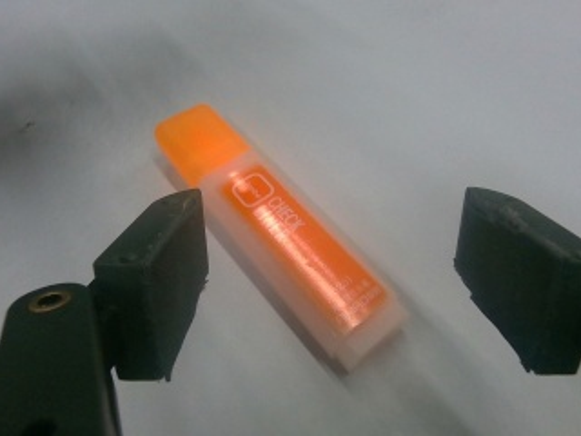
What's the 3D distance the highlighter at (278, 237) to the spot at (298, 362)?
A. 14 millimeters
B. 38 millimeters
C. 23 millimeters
B.
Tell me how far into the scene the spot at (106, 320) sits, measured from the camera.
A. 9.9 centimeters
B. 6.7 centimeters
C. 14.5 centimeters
B.
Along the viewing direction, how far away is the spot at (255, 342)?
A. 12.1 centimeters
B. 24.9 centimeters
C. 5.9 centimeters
A.
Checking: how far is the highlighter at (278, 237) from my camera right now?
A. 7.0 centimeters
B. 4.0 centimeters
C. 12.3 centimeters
C.
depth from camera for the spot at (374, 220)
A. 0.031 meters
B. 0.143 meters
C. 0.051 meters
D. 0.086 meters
B.
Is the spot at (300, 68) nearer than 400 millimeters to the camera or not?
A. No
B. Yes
B.
